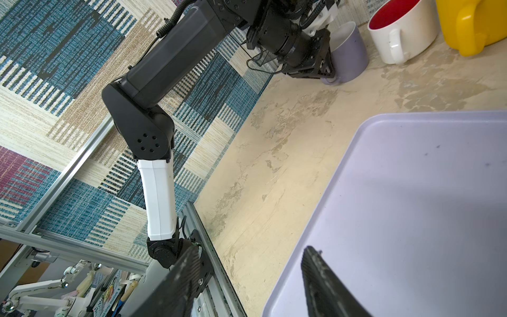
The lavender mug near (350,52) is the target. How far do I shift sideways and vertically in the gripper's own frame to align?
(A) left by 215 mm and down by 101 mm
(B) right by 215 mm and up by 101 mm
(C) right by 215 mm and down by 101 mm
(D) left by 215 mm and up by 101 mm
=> B
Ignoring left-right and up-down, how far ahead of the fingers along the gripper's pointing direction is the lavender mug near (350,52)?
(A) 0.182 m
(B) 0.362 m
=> B
